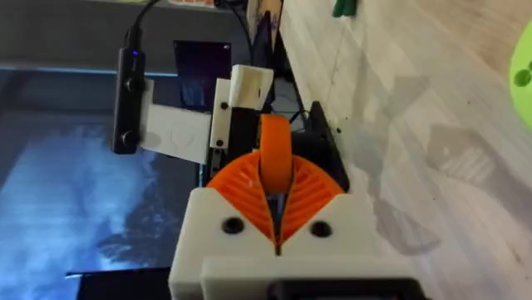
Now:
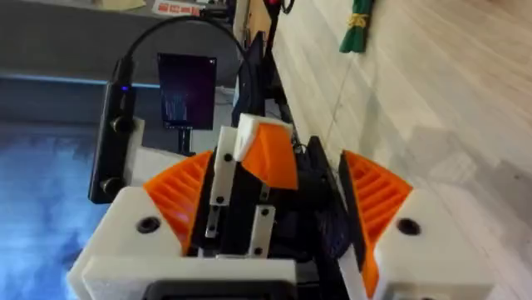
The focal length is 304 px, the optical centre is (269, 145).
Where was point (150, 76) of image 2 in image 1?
[169, 65]
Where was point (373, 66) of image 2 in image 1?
[362, 27]
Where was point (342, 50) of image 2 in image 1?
[334, 14]
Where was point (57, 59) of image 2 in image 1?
[81, 52]
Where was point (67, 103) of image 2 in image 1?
[92, 94]
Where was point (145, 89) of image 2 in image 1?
[164, 77]
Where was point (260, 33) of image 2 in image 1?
[268, 13]
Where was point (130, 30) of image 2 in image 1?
[148, 20]
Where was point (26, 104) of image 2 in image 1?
[55, 96]
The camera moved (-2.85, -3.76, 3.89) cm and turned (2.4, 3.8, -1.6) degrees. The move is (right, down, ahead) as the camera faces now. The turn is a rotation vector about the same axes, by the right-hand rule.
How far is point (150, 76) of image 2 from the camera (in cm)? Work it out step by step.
In image 1: (169, 65)
Lens distortion: small
Corrected for the turn = (169, 65) rotated by (-2.4, -3.8, 1.6) degrees = (149, 74)
Disparity in y = 74 - 76 = -2 px, too small to triangulate
Depth by eye ≈ 302.9 cm
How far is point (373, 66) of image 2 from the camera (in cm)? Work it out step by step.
In image 1: (362, 27)
Lens distortion: small
Corrected for the turn = (362, 27) rotated by (-2.4, -3.8, 1.6) degrees = (342, 46)
Disparity in x = 342 - 373 = -31 px
Pixels from centre = 342 - 269 = 73 px
Depth = (focal length × move right - pixels from centre × move ahead) / disparity = (304 × (-2.85) - 73 × 3.89) / (-31) = (-866.4 - 283.97) / (-31) = -1150.37 / (-31) = 37.1 cm
